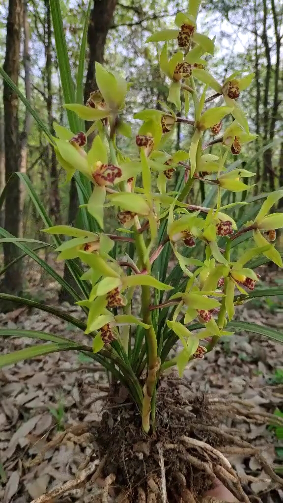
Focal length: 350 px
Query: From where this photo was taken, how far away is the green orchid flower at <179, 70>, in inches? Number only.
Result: 10.9
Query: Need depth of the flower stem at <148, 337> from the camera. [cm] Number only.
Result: 27.7
